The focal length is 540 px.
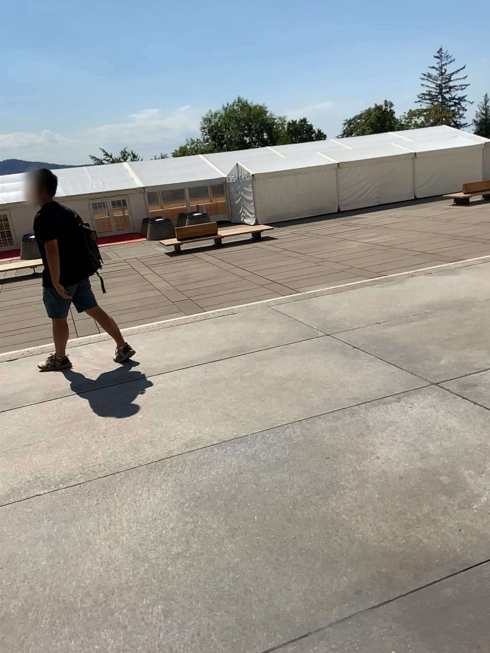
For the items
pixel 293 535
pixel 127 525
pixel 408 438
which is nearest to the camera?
pixel 293 535

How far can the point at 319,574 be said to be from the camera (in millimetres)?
1959

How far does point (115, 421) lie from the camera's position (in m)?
3.56

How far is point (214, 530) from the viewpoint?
2.28 m

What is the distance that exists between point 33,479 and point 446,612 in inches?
83.3

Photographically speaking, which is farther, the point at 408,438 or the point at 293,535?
the point at 408,438

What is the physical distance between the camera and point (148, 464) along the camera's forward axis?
2.91 meters

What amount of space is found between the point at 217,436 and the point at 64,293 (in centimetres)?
208

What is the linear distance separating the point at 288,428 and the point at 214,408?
622mm

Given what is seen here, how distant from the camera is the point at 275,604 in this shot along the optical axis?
1.84m

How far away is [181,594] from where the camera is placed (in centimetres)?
195

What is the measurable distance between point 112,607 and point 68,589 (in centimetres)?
23

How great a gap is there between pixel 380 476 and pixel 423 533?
0.43 m

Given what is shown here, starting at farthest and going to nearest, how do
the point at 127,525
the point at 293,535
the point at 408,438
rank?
the point at 408,438 → the point at 127,525 → the point at 293,535

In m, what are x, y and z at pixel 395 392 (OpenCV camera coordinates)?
(0.95, 0.46, 3.40)

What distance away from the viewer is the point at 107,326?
459cm

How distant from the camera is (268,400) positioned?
354 centimetres

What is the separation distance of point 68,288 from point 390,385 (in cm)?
268

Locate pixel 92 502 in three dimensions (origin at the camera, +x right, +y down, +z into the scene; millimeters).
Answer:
(-735, 886, 2617)

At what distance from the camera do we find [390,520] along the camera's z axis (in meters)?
2.20

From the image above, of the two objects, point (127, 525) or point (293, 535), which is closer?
point (293, 535)

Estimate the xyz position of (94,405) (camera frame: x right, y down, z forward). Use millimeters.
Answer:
(-1042, 602, 3777)
